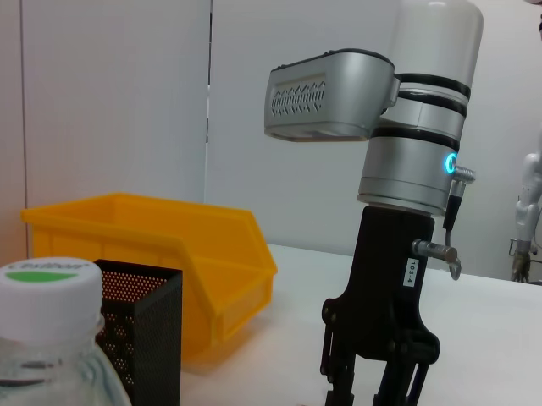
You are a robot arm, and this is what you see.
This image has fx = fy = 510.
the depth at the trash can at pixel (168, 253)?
about 441 mm

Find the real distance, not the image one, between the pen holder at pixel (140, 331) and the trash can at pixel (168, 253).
about 123 mm

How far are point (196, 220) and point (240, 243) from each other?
about 57 mm

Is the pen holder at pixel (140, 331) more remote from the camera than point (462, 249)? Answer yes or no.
no

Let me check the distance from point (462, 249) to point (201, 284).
about 2432 mm

